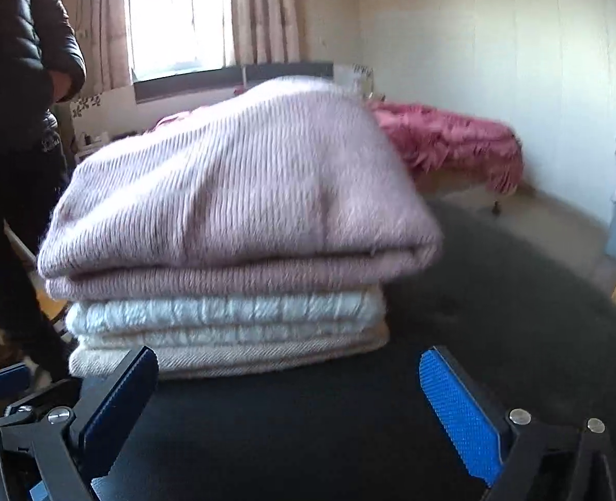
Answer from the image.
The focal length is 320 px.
### How far is pixel (x=363, y=232) from where the picture was taken? Tell me briefly.
Approximately 156 millimeters.

### How far is pixel (x=489, y=96) from where the picture was taken? Tell me briefly.
Approximately 2070 millimeters.

### How far is pixel (x=463, y=120) from where the picture was taken? Tell me briefly.
Approximately 1538 millimeters.

